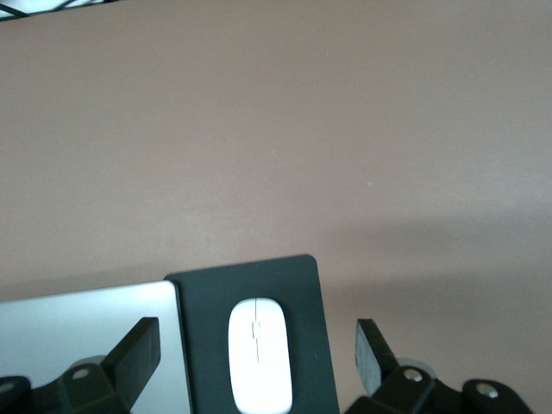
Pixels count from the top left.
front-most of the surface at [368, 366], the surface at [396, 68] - The surface at [368, 366].
